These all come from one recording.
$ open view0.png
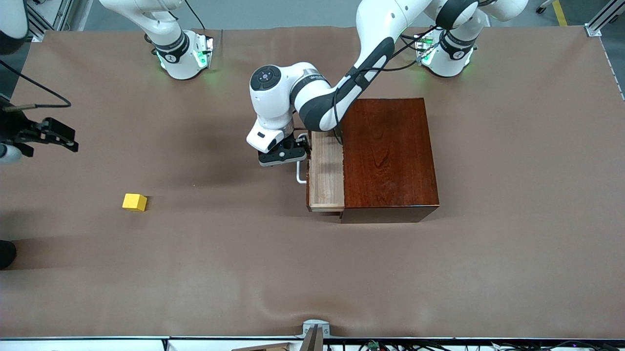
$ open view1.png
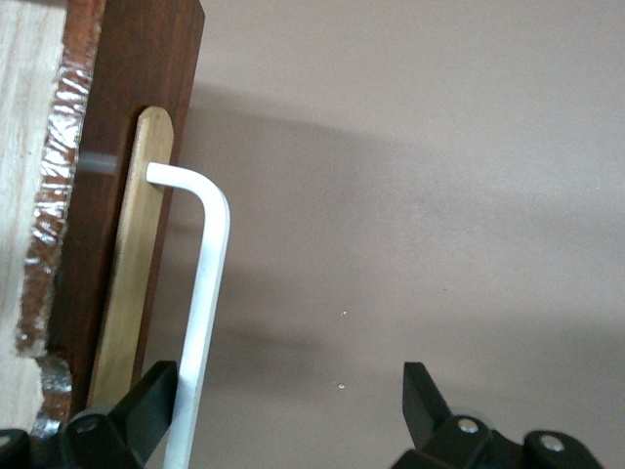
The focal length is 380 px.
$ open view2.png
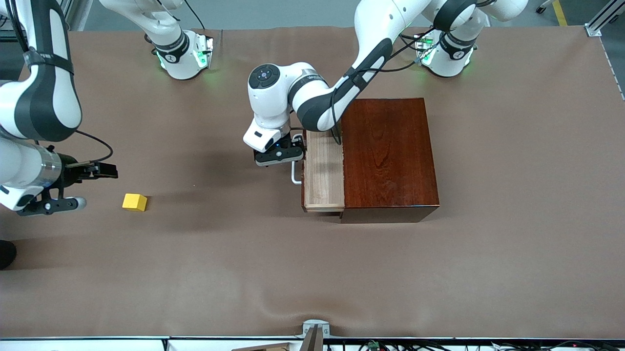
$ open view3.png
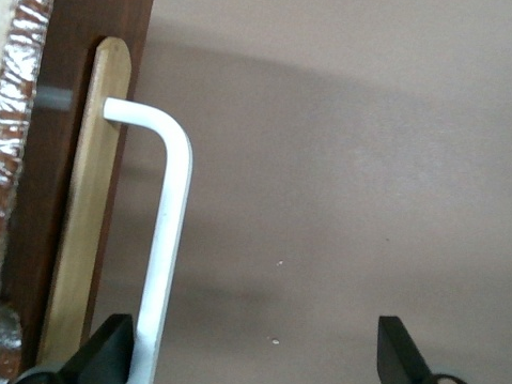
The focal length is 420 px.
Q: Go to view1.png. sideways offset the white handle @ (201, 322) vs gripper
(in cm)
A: 3.1cm to the left
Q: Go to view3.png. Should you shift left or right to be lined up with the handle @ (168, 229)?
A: Left
